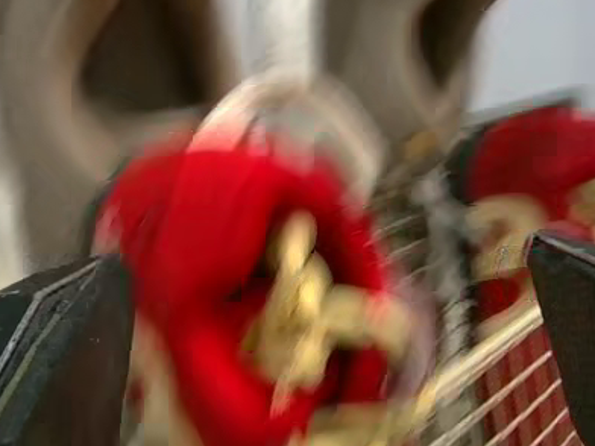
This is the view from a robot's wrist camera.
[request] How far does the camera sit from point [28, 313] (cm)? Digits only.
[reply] 6.9
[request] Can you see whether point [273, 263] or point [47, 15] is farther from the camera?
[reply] point [47, 15]
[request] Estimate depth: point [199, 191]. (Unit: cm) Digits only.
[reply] 11.6
